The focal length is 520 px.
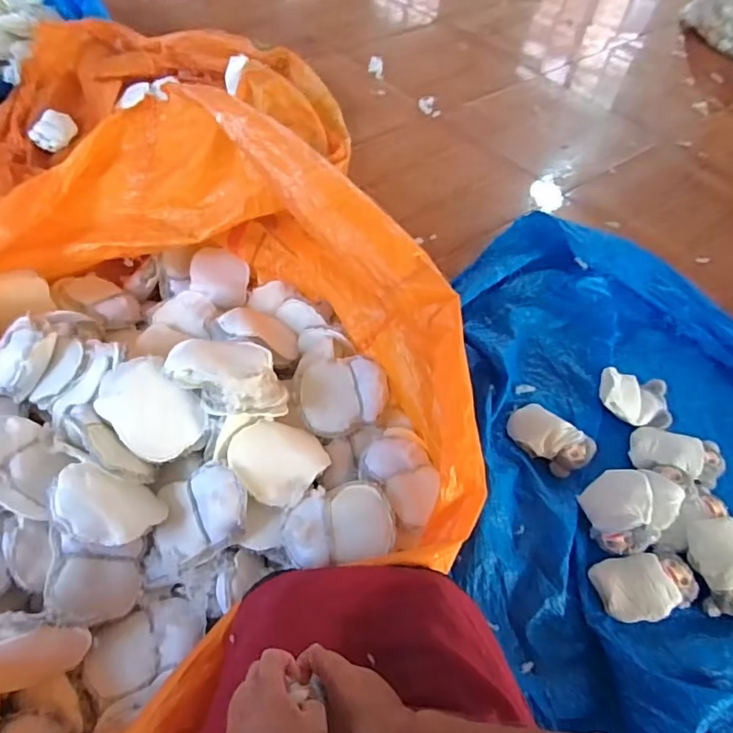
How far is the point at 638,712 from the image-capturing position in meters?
0.803

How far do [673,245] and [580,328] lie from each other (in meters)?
0.588

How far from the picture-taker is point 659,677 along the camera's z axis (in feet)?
2.740

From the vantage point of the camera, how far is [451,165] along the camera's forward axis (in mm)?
1959

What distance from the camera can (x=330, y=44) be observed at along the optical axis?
7.290 feet

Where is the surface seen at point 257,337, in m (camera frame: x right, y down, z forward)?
(-0.231, -0.056, 1.081)

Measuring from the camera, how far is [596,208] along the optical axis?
75.53 inches

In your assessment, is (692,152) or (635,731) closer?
(635,731)

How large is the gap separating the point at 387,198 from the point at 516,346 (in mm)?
694

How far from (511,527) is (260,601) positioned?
0.590 m

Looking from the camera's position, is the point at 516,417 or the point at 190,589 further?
the point at 516,417

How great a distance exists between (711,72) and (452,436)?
2300 mm

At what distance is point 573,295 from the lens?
1.474 meters

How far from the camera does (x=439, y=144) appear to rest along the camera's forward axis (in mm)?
2022

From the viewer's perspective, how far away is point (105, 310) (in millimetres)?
1153

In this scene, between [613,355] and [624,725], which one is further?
[613,355]

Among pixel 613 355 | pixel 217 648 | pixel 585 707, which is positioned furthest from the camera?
pixel 613 355

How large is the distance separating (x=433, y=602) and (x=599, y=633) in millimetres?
475

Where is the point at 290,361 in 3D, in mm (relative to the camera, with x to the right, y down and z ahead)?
(-167, -5, 1117)

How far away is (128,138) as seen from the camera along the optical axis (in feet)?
3.810

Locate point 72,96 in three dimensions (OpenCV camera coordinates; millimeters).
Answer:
(-1043, -937, 1900)

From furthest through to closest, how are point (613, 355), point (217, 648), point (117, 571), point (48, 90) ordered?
point (48, 90), point (613, 355), point (117, 571), point (217, 648)

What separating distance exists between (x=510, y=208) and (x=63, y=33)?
1.710m
